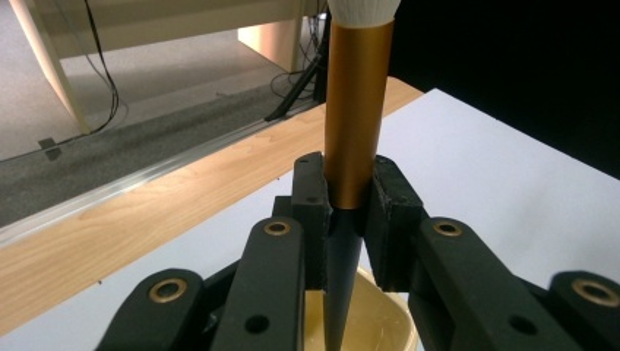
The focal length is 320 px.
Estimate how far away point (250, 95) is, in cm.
171.9
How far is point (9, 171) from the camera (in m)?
1.168
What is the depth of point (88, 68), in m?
1.702
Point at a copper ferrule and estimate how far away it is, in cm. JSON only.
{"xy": [360, 46], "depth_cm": 7.4}
